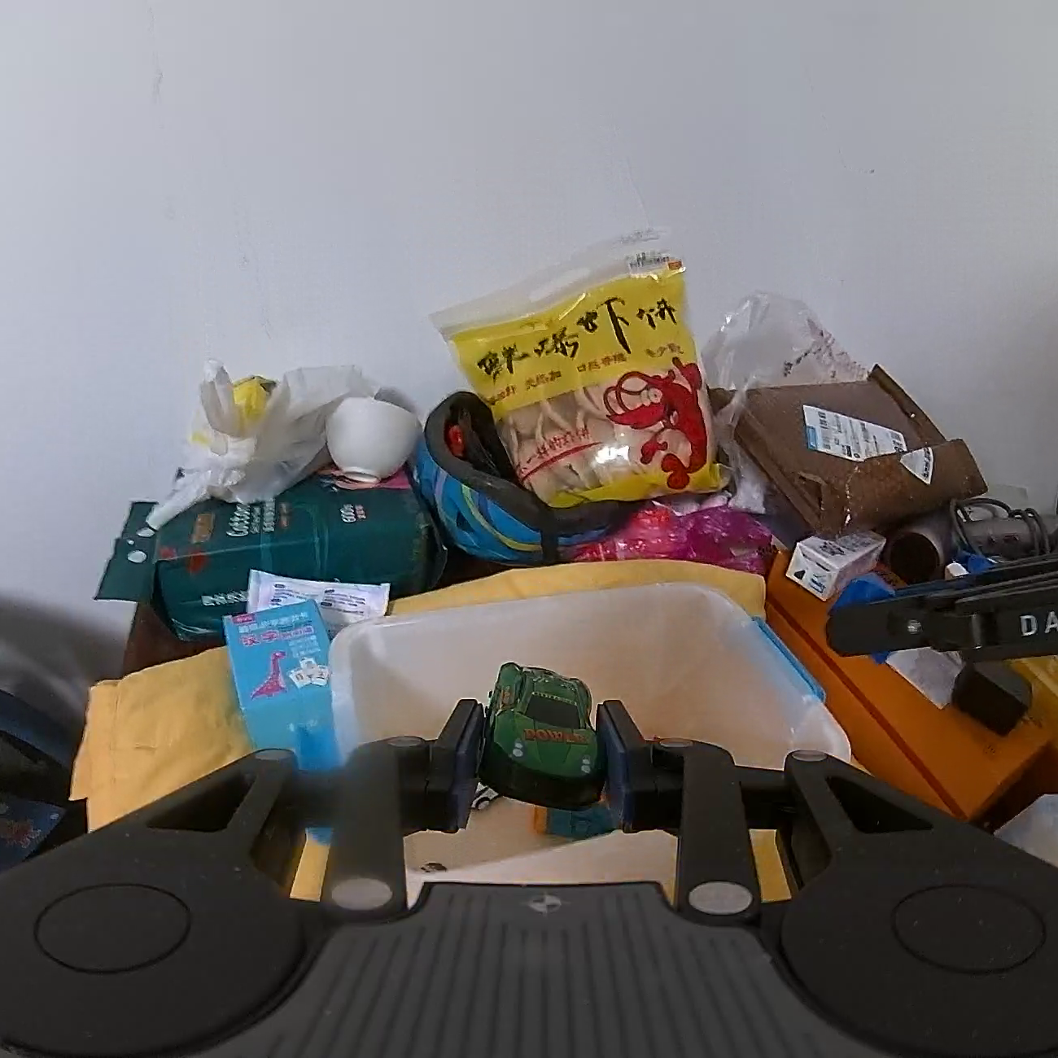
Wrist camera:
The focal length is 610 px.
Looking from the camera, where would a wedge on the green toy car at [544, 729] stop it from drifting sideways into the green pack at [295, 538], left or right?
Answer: left
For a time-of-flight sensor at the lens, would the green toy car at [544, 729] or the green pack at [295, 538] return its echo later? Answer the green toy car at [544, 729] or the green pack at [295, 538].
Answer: the green pack
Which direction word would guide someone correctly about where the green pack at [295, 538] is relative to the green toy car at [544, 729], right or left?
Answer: left
